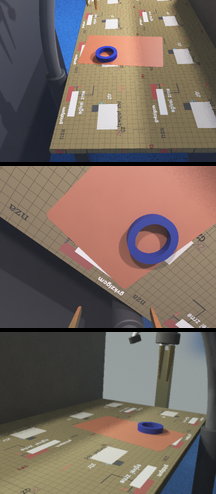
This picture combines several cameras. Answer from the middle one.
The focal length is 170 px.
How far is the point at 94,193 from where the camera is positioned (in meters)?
0.337

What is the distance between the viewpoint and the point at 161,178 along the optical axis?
0.324 m

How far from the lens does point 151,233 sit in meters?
0.367

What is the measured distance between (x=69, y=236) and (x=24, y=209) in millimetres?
105

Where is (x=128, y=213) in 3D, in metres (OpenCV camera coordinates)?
(0.044, -0.071, 0.351)

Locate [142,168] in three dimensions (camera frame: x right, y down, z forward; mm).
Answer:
(67, -153, 317)

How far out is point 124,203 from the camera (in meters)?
0.343

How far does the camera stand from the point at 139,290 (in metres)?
0.427

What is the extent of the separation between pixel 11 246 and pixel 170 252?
2.508 ft

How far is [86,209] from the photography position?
349mm

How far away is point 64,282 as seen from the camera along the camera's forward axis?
2.904ft

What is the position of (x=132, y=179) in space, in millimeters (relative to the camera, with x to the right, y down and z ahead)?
(48, -134, 325)

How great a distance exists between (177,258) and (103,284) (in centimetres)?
19.2

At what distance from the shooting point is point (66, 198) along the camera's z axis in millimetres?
341

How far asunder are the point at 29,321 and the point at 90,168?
55.7cm

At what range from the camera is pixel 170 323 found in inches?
18.48
